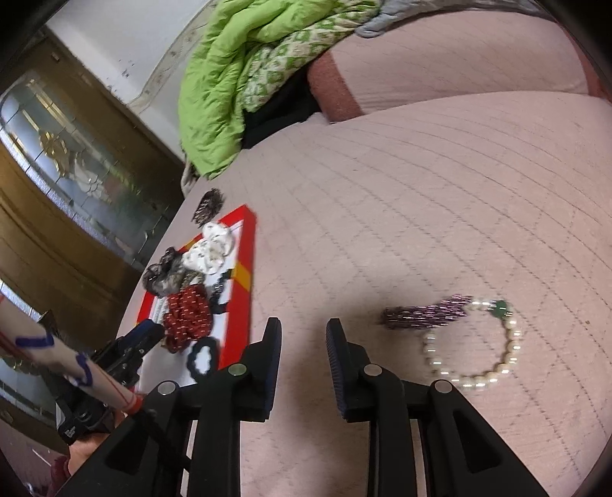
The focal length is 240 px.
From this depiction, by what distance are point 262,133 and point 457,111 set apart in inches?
18.82

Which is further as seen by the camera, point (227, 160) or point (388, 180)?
point (227, 160)

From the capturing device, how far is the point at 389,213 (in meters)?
0.220

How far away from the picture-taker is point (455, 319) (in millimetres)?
131

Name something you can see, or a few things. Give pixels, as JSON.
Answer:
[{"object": "pearl bracelet", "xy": [474, 344]}]

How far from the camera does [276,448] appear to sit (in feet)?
0.458

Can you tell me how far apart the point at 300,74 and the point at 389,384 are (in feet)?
2.005

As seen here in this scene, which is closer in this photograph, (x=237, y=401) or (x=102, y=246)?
(x=237, y=401)

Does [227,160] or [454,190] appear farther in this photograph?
[227,160]

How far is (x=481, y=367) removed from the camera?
0.104m

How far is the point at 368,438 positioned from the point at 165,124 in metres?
1.357

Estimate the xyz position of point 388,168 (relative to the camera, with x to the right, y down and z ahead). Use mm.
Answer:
(107, -118, 259)

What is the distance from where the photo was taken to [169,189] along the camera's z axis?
0.993m

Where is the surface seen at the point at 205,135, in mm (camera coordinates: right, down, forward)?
(-270, -360, 547)

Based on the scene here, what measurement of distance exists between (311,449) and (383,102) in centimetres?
56.0

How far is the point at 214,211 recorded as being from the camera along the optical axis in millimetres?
464

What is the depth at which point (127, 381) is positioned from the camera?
142mm

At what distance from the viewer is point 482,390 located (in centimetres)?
9.6
